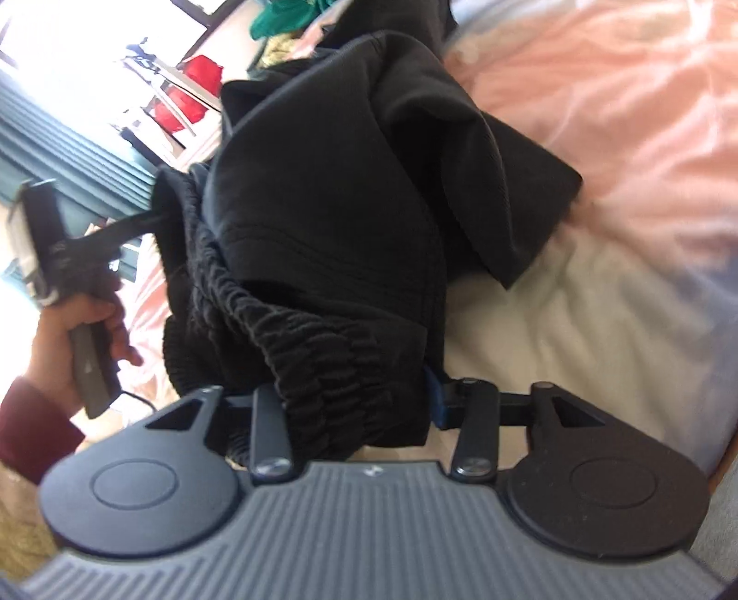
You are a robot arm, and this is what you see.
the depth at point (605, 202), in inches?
5 inches
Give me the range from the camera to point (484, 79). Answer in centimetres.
24 centimetres
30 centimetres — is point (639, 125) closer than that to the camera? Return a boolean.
true
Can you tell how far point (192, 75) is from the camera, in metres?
1.15 metres
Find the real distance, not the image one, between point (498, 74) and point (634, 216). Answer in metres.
0.18 metres
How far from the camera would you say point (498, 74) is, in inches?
9 inches
